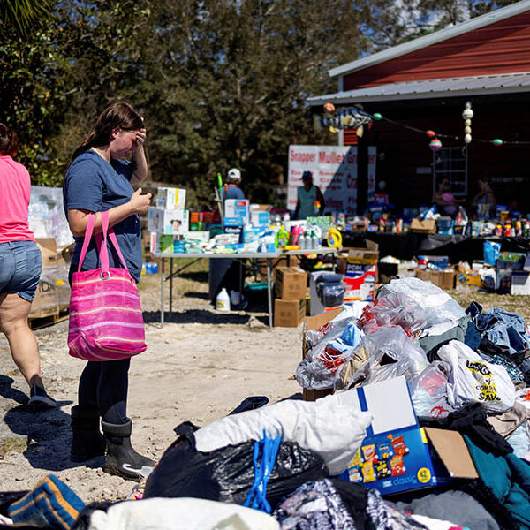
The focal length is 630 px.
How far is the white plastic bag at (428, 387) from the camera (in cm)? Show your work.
Edge pixels: (429, 364), (441, 418)
True span ≈ 27.9 cm
Span in the image = √((441 - 429)² + (418 - 364)²) = 55 px
Depth = focal length · true span / span in the image = 630 · 27.9 / 55 = 319.6 cm
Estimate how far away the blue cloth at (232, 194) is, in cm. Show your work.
Edge pixels: (222, 195), (244, 195)
True span ≈ 31.5 cm
Span in the image = 244 - 222 = 22 px
Depth = focal length · true span / span in the image = 630 · 31.5 / 22 = 902.0 cm
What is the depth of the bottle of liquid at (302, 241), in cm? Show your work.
Edge pixels: (301, 232), (301, 249)
True span ≈ 22.4 cm
Span in the image = 249 - 232 = 17 px
Depth = focal length · true span / span in the image = 630 · 22.4 / 17 = 830.1 cm
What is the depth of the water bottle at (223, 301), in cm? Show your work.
Edge pixels: (223, 287), (223, 312)
True span ≈ 32.9 cm
Span in the image = 312 - 287 = 25 px
Depth = focal length · true span / span in the image = 630 · 32.9 / 25 = 829.1 cm
